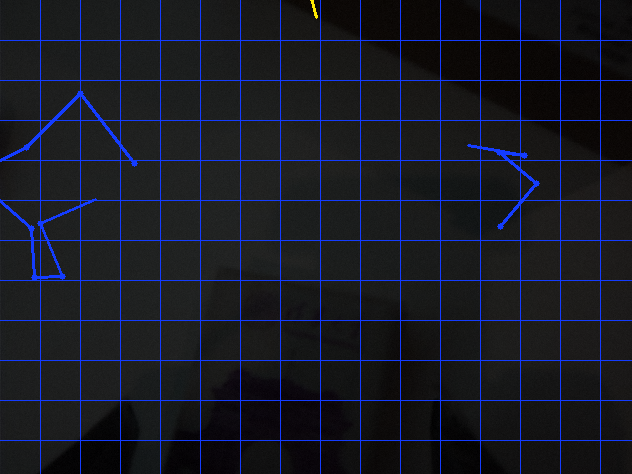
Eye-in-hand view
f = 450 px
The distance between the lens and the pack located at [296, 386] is 11 centimetres.
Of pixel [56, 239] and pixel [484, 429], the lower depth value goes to pixel [484, 429].
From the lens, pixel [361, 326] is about 11 centimetres away.
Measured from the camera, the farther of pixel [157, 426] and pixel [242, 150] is pixel [242, 150].
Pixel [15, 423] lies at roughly 14 centimetres from the camera.
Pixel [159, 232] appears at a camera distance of 16 centimetres.
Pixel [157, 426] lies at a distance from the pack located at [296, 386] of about 6 centimetres.
